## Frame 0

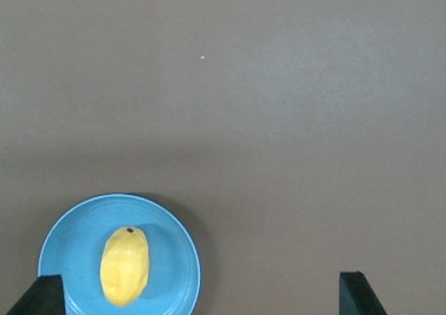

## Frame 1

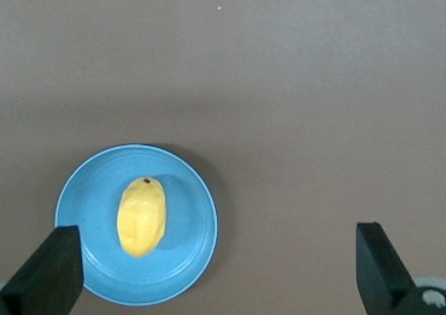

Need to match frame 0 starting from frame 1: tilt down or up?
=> up
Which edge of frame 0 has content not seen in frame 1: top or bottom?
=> top
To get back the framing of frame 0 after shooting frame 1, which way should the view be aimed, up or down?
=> up
